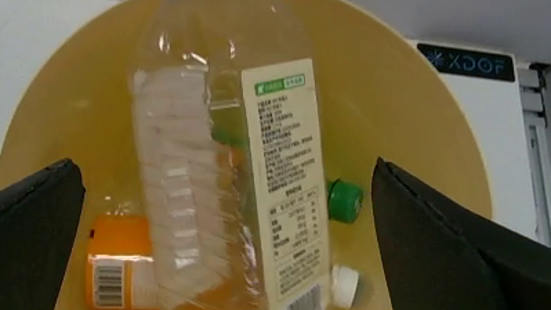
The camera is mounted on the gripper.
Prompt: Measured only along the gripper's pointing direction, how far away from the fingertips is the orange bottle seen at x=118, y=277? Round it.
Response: Roughly 4 centimeters.

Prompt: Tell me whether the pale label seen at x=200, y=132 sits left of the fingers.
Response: Yes.

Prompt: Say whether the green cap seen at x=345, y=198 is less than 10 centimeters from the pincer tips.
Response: No.

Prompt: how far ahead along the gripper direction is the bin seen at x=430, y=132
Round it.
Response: Roughly 10 centimeters.

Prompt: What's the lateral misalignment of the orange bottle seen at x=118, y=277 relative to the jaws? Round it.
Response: 7 centimeters to the left.

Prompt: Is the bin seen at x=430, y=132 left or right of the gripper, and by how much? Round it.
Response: 11 centimeters to the right.

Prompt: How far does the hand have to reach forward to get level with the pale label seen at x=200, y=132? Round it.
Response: Roughly 8 centimeters.

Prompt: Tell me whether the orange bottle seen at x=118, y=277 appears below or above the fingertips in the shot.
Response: Below.

